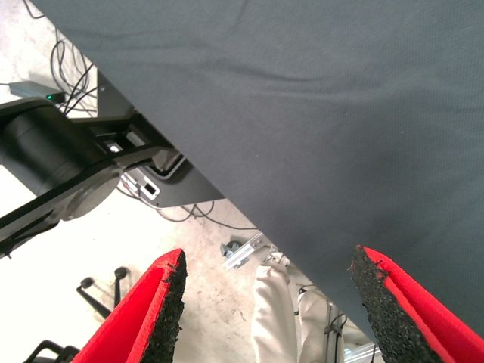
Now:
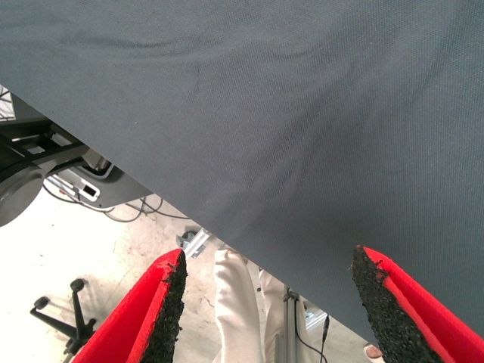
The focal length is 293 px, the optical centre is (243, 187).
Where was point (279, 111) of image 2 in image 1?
[429, 168]
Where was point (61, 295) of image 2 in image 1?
[105, 279]
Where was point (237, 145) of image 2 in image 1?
[367, 196]
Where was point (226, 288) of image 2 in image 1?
[266, 308]
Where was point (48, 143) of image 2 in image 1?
[123, 141]
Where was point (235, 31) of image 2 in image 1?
[400, 75]
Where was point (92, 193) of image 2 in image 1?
[152, 192]
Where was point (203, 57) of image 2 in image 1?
[353, 99]
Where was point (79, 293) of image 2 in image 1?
[121, 280]
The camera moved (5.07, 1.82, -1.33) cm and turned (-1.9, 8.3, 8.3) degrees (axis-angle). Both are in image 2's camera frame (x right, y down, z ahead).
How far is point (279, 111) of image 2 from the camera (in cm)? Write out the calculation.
Match in image 1: (429, 168)
Lens distortion: small
Corrected for the turn = (429, 168) rotated by (1.9, -8.3, -8.3) degrees = (370, 138)
Disparity in x = 370 - 279 = 91 px
Pixels from centre = 370 - 243 = 127 px
Depth = (focal length × move right - pixels from centre × move ahead) / disparity = (293 × 5.07 - 127 × (-1.33)) / 91 = (1485.51 - (-168.91)) / 91 = 1654.42 / 91 = 18.2 cm
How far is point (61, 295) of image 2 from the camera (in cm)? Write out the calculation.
Match in image 1: (105, 279)
Lens distortion: small
Corrected for the turn = (105, 279) rotated by (1.9, -8.3, -8.3) degrees = (67, 299)
Disparity in x = 67 - 61 = 6 px, too small to triangulate
Depth by eye ≈ 180.5 cm
